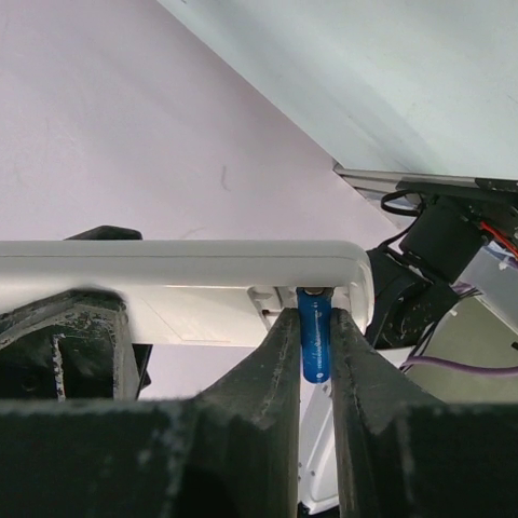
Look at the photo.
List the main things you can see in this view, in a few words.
Gripper fingers, blue battery, white plastic device, black robotic parts, cables
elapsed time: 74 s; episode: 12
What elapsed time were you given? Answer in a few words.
74 seconds
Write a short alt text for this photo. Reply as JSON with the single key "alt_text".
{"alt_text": "Dark gripper fingers around a blue battery at the end of a white plastic device"}
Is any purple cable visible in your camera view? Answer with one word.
Yes
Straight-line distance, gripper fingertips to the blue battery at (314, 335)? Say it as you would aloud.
Two centimetres.
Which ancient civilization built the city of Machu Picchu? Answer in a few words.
The Inca
